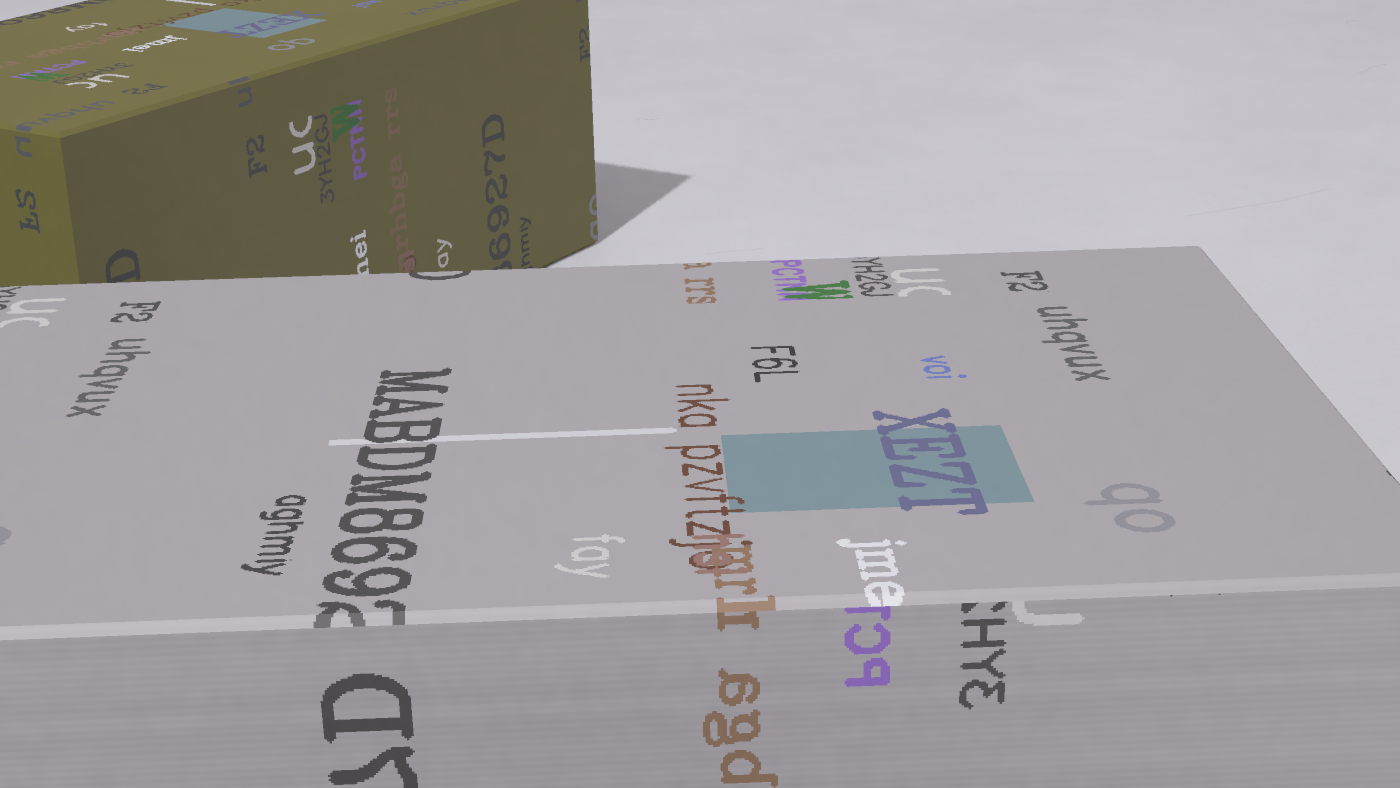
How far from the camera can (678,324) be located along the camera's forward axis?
0.764 feet

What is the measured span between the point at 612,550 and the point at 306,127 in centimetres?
22.5

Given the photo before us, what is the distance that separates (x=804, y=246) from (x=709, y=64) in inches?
7.10

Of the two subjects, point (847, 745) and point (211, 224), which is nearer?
point (847, 745)

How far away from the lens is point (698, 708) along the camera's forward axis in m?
0.175

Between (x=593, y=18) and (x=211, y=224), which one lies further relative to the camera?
(x=593, y=18)

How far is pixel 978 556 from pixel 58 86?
242 millimetres

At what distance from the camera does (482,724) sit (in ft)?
0.572

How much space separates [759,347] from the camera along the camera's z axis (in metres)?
0.226

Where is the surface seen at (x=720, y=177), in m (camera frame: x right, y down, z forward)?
(0.005, -0.052, 0.523)

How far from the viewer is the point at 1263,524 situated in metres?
0.183

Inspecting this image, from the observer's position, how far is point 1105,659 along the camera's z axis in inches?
6.87

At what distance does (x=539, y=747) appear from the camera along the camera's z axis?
17.5 centimetres

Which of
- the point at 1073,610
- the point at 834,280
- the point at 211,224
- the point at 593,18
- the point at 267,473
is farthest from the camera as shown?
the point at 593,18

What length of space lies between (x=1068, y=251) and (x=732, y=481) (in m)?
0.076

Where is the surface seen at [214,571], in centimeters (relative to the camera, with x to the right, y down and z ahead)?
(-4.0, 1.5, 17.9)

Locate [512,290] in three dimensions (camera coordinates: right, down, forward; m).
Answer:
(-0.021, -0.012, 0.245)

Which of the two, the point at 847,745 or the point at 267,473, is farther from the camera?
the point at 267,473

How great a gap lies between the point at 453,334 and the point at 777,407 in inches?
1.61

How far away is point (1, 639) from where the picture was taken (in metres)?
0.170

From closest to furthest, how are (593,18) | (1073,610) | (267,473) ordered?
(1073,610)
(267,473)
(593,18)

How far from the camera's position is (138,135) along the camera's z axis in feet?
1.162

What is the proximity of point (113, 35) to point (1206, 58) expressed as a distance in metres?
0.340
